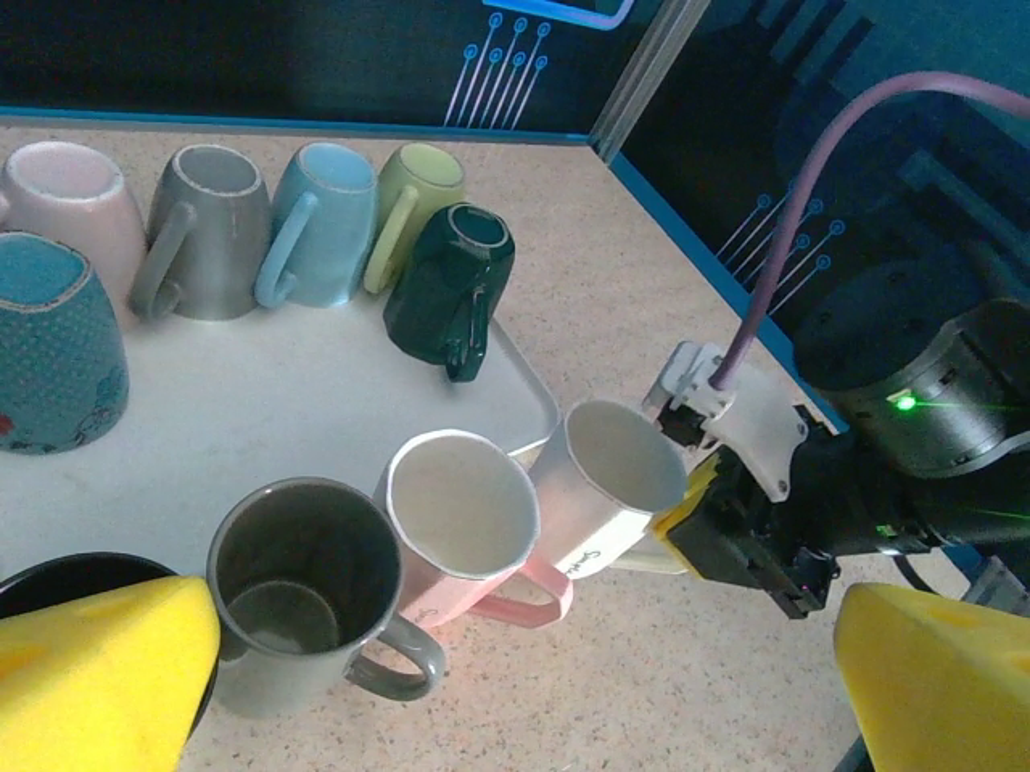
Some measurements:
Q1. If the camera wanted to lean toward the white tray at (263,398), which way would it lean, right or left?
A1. Left.

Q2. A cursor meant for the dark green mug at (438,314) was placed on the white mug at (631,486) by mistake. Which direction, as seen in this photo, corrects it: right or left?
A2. Left.

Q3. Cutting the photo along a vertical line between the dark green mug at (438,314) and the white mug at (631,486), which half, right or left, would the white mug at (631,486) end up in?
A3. Right.

